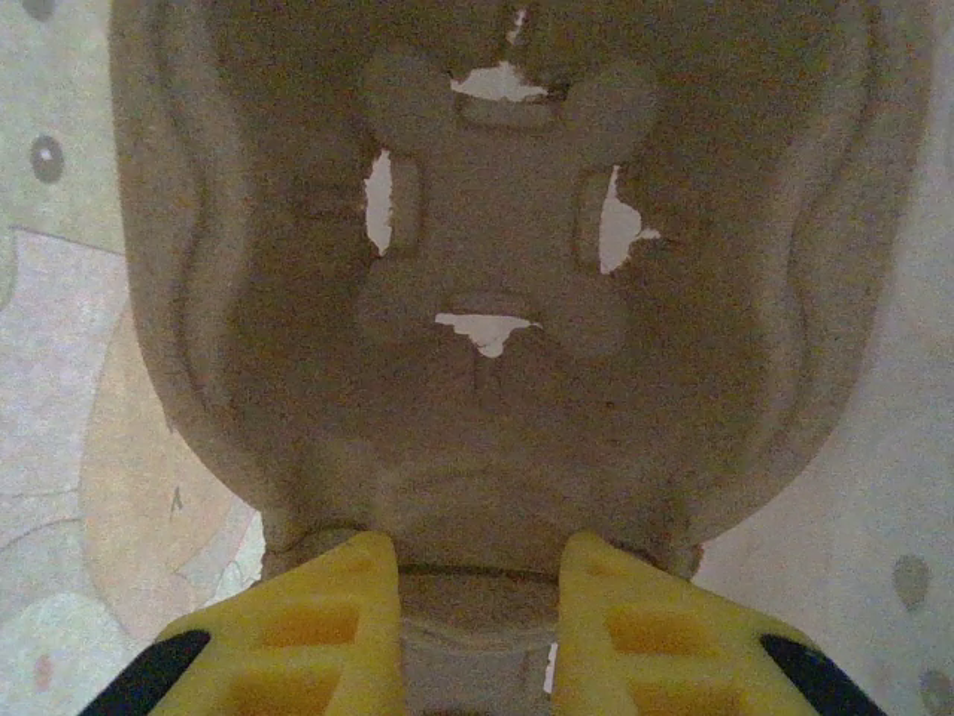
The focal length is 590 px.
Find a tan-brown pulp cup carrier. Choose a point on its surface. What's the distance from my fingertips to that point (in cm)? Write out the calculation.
Where the fingertips would meet: pixel (482, 567), depth ≈ 9.4 cm
Tan-brown pulp cup carrier: pixel (492, 269), depth ≈ 12.1 cm
Ahead = object depth - fingertip depth = 12.1 - 9.4 = 2.7 cm
Right of the fingertips ≈ 0.2 cm
Down from the fingertips ≈ -5.2 cm
Total distance = √(ahead² + right² + down²) = √(2.7² + 0.2² + (-5.2)²) = 5.9 cm
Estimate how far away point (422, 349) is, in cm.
11.8
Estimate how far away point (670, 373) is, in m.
0.105
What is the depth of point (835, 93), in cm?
7.9
